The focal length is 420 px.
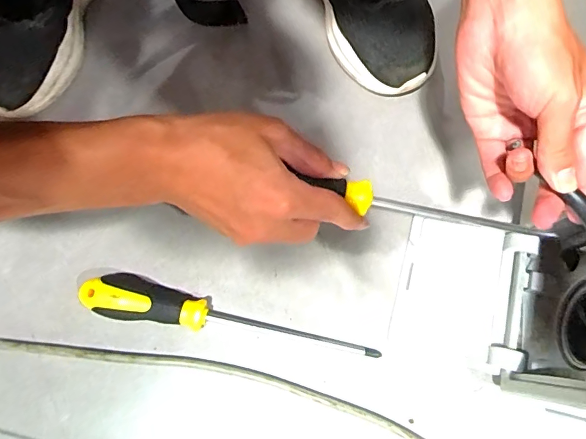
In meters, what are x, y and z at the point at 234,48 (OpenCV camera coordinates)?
(-0.062, -0.180, 0.442)

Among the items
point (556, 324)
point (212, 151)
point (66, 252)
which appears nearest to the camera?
point (212, 151)

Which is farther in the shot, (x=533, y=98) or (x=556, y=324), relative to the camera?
(x=556, y=324)

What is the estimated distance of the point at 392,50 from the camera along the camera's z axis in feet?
1.277

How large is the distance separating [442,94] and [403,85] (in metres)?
0.053

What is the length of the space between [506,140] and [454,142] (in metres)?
0.132

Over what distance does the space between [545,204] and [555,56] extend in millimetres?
89

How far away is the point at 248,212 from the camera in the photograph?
23.7cm

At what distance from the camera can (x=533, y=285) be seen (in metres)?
0.337

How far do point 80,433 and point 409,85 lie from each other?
41.5 cm

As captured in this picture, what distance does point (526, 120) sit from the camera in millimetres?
274

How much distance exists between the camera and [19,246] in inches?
14.66

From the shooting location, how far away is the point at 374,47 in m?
0.393

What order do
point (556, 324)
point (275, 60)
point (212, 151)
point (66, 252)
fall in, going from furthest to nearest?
point (275, 60)
point (66, 252)
point (556, 324)
point (212, 151)

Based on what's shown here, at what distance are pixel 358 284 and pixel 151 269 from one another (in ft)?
0.600

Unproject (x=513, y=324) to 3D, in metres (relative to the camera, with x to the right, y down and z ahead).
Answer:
(0.177, 0.085, 0.337)

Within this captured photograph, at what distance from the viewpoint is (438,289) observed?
367 mm

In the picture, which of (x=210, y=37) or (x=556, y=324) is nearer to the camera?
(x=556, y=324)

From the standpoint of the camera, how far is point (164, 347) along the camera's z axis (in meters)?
0.350

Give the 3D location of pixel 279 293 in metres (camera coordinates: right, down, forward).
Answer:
(-0.012, 0.064, 0.367)

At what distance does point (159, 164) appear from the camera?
0.751ft

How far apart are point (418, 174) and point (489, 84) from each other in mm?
146

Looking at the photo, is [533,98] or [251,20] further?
[251,20]
